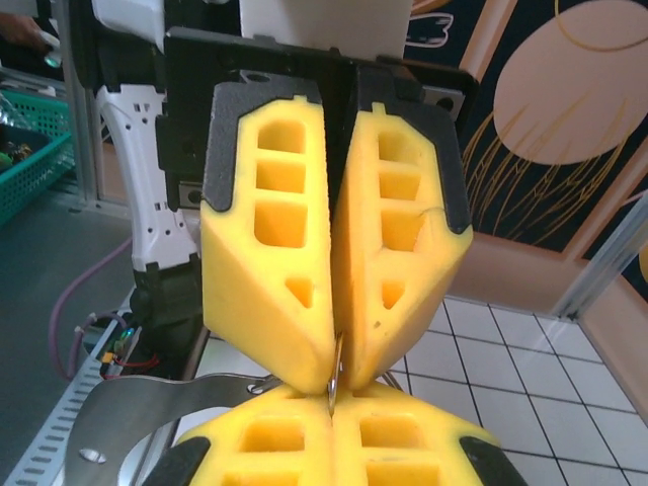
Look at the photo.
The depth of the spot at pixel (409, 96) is 0.105 meters.
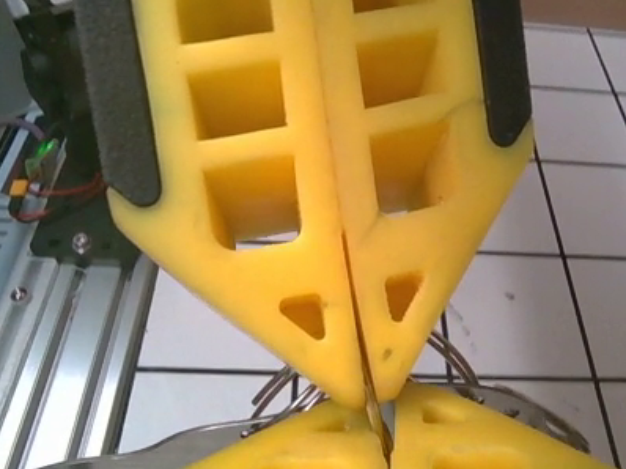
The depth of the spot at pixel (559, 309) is 0.438 meters.
